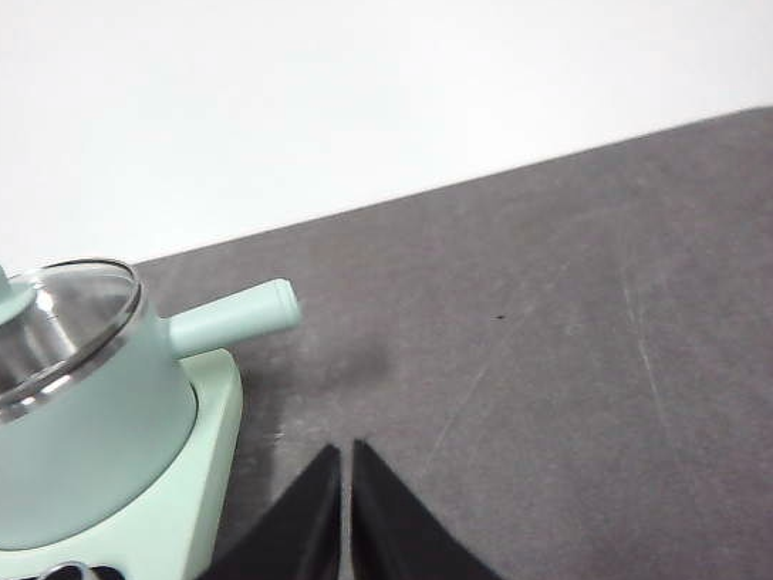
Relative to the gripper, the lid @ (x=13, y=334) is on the left.
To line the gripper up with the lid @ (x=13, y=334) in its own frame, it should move 180 mm left and 67 mm down.
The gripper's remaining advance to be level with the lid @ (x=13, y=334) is 219 mm.
